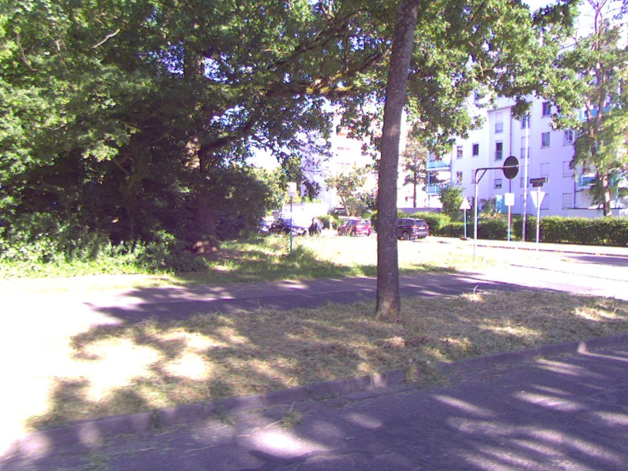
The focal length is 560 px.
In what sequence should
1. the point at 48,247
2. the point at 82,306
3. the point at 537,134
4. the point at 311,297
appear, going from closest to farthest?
1. the point at 82,306
2. the point at 311,297
3. the point at 48,247
4. the point at 537,134

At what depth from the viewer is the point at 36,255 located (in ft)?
41.9

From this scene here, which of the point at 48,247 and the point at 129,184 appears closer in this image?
the point at 48,247

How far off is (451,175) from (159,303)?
5894cm

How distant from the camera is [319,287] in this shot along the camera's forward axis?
1116cm

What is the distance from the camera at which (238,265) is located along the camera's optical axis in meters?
13.6

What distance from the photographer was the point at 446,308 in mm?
8635

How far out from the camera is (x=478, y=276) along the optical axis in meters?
13.7

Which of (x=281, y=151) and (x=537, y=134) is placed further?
(x=537, y=134)

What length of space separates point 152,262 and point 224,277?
8.68 feet

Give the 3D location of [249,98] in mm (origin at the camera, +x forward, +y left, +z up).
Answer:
(11340, 1320, 2689)

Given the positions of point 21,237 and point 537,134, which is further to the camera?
point 537,134

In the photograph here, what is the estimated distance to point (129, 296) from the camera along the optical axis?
361 inches

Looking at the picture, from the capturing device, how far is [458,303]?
30.1 feet

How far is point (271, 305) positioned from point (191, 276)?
152 inches

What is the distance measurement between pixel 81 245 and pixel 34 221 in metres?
1.72

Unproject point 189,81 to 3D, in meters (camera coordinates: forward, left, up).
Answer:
(10.41, 2.37, 2.80)

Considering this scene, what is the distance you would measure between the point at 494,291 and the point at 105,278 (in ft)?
24.5

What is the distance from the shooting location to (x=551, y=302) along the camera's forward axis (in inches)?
378

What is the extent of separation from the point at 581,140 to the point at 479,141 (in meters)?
18.9

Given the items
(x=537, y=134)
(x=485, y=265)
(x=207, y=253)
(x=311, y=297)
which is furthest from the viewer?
(x=537, y=134)

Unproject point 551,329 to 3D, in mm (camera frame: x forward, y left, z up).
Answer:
(7938, -3157, -1209)

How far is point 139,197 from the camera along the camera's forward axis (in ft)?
47.2
